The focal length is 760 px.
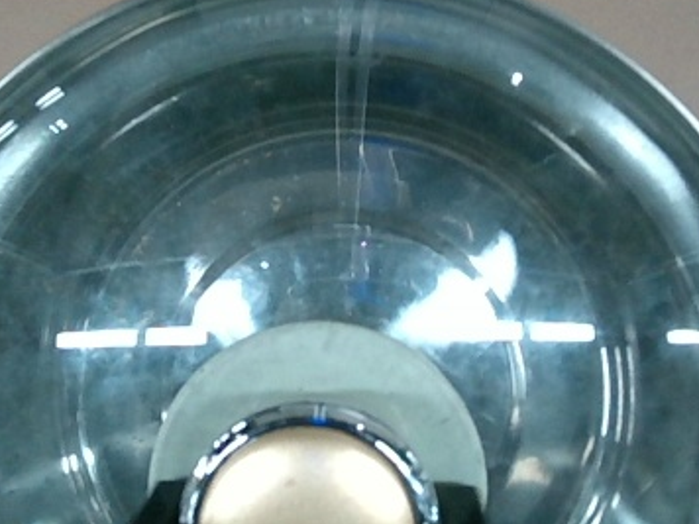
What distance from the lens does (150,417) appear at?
0.204 m

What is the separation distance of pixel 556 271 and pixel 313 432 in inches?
3.60

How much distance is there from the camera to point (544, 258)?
0.196 metres

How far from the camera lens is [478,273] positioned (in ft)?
0.656

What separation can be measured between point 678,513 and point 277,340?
108 mm

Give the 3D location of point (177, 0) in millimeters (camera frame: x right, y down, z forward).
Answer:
(-41, -63, 183)

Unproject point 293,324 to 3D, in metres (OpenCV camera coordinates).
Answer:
(-0.011, 0.013, 0.153)

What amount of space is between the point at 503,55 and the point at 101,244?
114 millimetres

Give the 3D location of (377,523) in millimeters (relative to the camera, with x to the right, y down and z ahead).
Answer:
(5, 44, 129)

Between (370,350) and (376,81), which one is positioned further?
(376,81)

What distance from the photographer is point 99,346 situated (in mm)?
206

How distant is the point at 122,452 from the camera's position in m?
0.206

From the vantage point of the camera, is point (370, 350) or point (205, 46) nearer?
point (370, 350)

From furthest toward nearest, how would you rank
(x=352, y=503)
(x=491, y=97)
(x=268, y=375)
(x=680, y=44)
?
(x=680, y=44) > (x=491, y=97) > (x=268, y=375) > (x=352, y=503)

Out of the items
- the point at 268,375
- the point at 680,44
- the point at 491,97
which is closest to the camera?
the point at 268,375

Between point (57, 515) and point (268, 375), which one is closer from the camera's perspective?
point (268, 375)

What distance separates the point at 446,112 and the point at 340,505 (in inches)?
4.09

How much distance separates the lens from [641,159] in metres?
0.180

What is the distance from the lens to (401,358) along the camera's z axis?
0.153 meters

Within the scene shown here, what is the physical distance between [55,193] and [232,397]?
0.267ft

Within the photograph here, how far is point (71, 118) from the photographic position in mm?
189

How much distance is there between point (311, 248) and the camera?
0.666 ft
